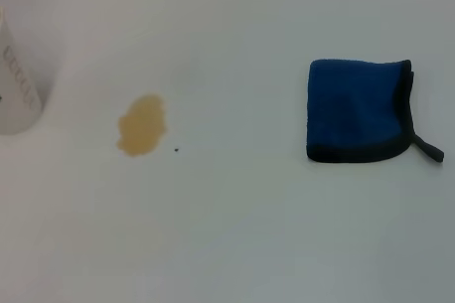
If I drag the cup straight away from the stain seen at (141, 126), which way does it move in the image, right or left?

Left

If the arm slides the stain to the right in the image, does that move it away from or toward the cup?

Away from

